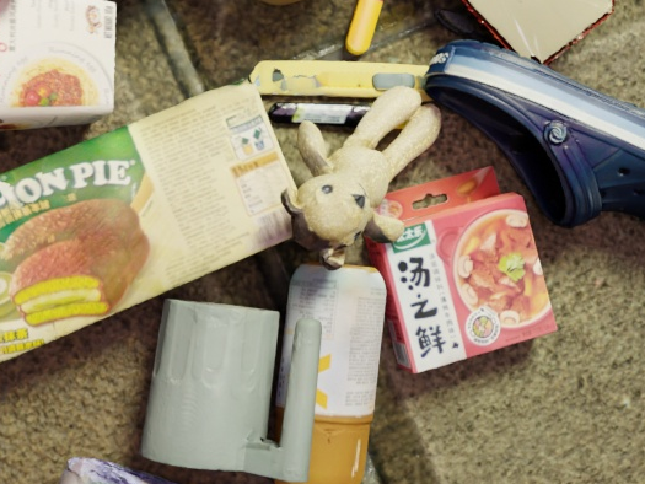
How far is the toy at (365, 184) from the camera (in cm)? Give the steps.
Edges: (417, 89), (329, 268)
True size ≈ 13.6 cm
Size in the image = √((417 - 329)² + (268 - 89)²) = 199 px
Focal length ≈ 1130 px
Depth = focal length × true size / size in the image = 1130 × 13.6 / 199 = 77.2 cm
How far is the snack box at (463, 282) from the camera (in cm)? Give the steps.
Edges: (433, 181), (480, 354)
True size ≈ 13.0 cm
Size in the image = √((480 - 433)² + (354 - 181)²) = 179 px
Depth = focal length × true size / size in the image = 1130 × 13.0 / 179 = 82.1 cm
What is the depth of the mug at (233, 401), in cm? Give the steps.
Edges: (151, 378), (314, 400)
True size ≈ 10.9 cm
Size in the image = √((314 - 151)² + (400 - 378)²) = 164 px
Depth = focal length × true size / size in the image = 1130 × 10.9 / 164 = 75.1 cm
